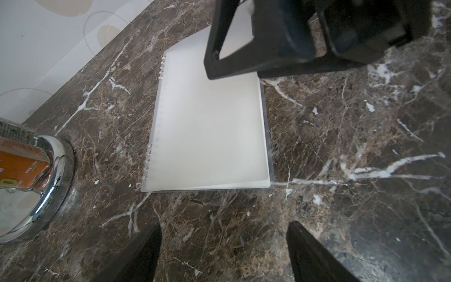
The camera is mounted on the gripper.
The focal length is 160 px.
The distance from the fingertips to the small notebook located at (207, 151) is 109 millimetres.
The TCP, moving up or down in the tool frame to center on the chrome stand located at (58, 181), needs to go 57 millimetres down.
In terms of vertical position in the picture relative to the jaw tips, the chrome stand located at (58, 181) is further up.
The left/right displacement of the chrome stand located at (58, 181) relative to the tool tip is 228 millimetres to the left.
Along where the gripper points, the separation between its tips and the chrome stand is 109 millimetres.
